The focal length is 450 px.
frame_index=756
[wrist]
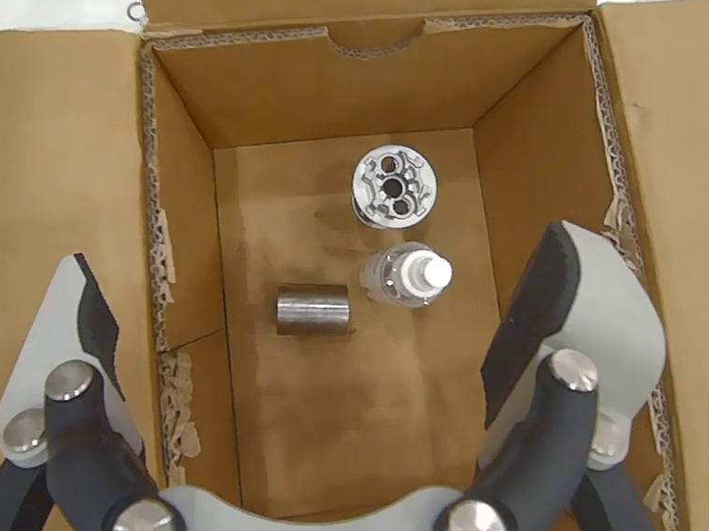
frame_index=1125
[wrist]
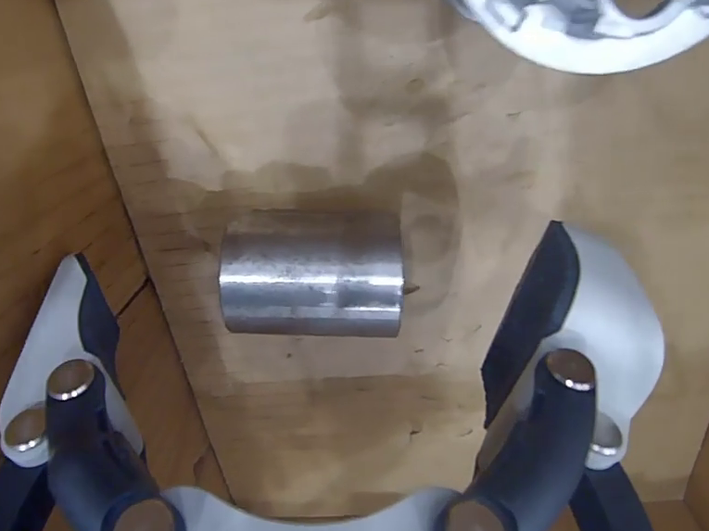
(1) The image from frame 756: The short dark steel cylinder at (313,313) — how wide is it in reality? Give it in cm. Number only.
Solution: 3.4
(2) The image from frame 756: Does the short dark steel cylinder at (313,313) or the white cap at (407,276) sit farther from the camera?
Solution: short dark steel cylinder
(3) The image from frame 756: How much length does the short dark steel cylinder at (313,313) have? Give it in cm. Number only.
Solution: 5.2
